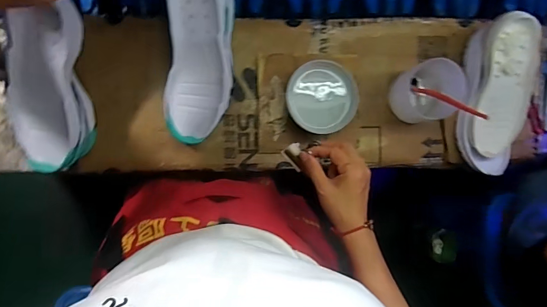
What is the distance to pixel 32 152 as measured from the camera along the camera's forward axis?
55.1cm

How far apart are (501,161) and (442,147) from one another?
0.100 metres

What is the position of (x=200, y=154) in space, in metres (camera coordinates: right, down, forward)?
(-0.124, 0.004, 0.644)

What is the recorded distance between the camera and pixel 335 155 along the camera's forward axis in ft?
1.581

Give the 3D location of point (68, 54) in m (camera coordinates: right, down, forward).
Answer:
(-0.261, -0.124, 0.501)

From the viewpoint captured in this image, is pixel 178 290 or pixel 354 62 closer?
pixel 178 290

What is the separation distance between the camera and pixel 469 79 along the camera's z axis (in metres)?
0.673

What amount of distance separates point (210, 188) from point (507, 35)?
52.9 centimetres

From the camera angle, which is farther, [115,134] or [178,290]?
[115,134]

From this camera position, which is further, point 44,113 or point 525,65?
point 525,65

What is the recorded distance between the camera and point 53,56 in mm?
506

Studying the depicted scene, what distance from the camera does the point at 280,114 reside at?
64.9cm

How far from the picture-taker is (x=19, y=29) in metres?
0.491

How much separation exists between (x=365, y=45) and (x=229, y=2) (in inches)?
9.95

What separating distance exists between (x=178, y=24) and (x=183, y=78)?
0.073 meters

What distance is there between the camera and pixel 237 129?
2.141 feet

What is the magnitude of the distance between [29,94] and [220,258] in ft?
1.394

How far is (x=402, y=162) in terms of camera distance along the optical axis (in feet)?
2.247

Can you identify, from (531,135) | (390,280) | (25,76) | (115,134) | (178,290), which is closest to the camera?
(178,290)

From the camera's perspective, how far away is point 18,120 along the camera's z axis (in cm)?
54.4

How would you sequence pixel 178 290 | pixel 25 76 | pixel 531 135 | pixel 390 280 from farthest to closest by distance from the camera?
1. pixel 531 135
2. pixel 25 76
3. pixel 390 280
4. pixel 178 290

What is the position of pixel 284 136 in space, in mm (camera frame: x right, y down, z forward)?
(18, -27, 650)

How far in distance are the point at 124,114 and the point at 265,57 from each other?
252 mm
